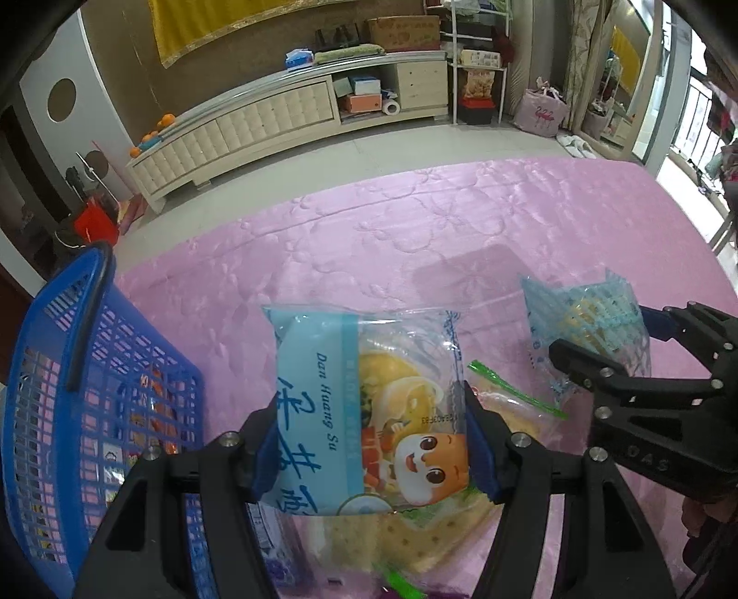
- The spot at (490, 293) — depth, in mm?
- 207 mm
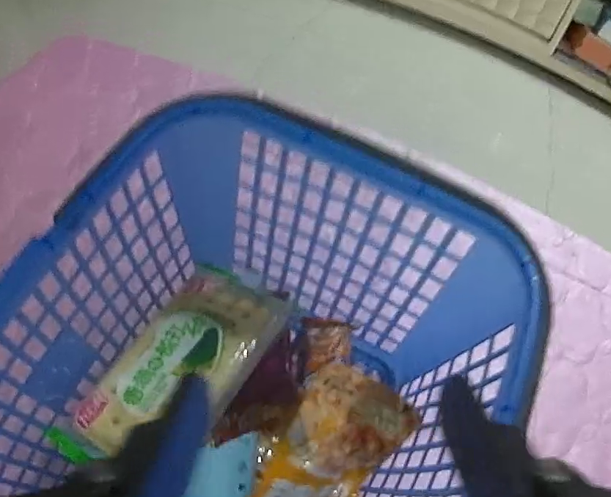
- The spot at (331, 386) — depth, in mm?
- 183 mm
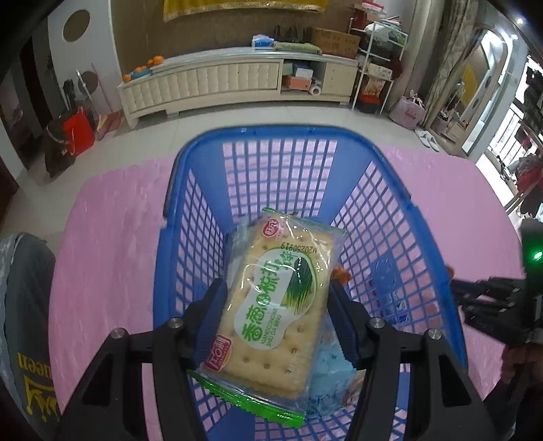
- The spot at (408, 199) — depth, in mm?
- 139 mm
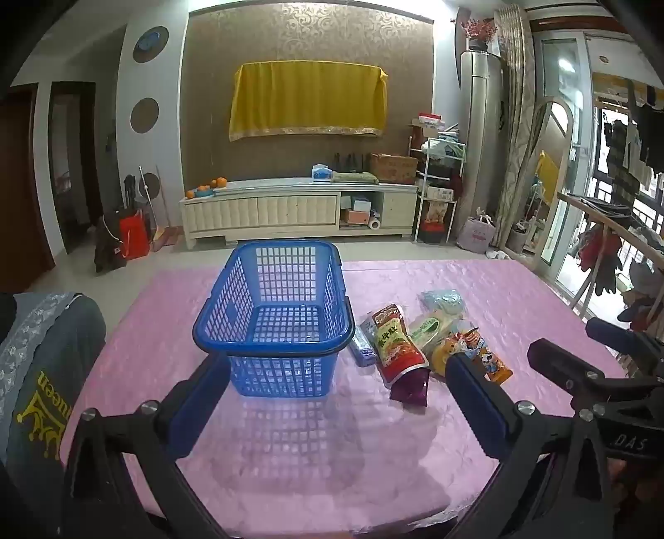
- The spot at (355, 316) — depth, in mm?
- 486 mm
